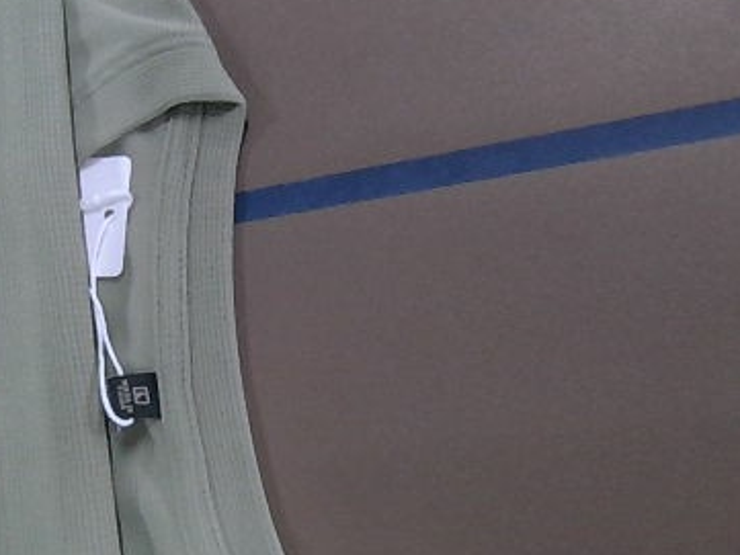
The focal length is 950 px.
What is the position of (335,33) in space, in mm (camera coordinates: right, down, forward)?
(-11, -74, 296)

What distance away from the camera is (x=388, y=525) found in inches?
10.35

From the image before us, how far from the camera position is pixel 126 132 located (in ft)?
0.994

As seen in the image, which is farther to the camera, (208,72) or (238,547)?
(208,72)

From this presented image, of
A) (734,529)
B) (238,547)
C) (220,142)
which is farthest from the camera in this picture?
(220,142)

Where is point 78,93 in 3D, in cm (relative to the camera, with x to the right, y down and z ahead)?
(-9.5, -6.0, 31.0)

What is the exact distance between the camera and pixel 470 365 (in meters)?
0.268

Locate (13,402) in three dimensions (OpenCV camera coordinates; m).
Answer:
(-0.112, 0.039, 0.289)

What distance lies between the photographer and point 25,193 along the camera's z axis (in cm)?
30.3

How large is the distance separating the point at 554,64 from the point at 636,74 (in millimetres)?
23

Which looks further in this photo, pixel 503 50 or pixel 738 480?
pixel 503 50

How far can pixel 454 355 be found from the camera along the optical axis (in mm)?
269

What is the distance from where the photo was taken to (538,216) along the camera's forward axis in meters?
0.273

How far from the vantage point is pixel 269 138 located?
0.963 feet

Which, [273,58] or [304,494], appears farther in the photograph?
[273,58]

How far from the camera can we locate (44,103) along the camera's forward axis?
309 mm

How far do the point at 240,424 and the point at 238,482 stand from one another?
17 millimetres

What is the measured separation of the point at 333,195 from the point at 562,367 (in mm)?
84

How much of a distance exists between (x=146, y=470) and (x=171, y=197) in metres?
0.084

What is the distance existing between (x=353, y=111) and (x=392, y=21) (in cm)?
3.0

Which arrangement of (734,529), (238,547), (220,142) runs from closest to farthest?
(734,529) < (238,547) < (220,142)

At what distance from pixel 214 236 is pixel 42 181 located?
0.063 m

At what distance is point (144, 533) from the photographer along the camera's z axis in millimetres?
274
